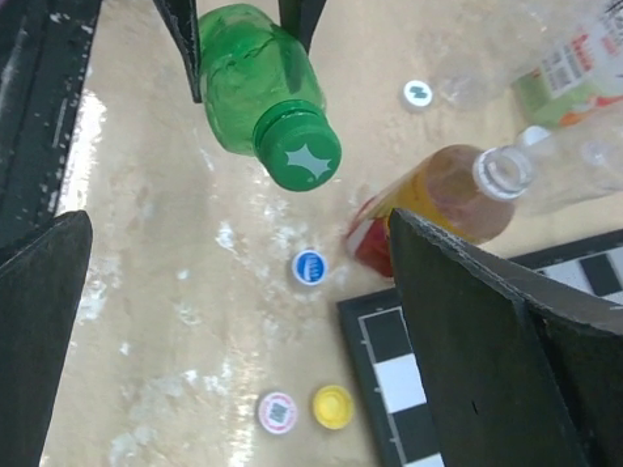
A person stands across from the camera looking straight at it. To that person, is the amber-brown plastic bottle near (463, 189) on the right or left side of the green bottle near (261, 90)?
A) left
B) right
A) left
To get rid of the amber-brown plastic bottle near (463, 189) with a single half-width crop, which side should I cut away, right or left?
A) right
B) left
A) right
